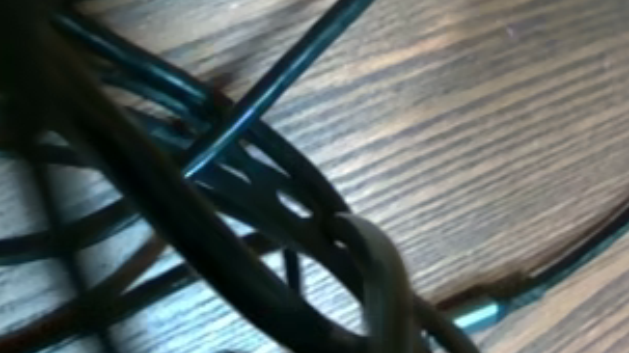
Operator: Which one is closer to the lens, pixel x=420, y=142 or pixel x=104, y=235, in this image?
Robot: Closer: pixel x=104, y=235
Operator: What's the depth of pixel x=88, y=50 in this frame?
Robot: 123 millimeters from the camera.
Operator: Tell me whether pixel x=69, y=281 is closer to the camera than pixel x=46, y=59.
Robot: No.
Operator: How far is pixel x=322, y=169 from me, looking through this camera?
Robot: Looks like 155 millimeters.
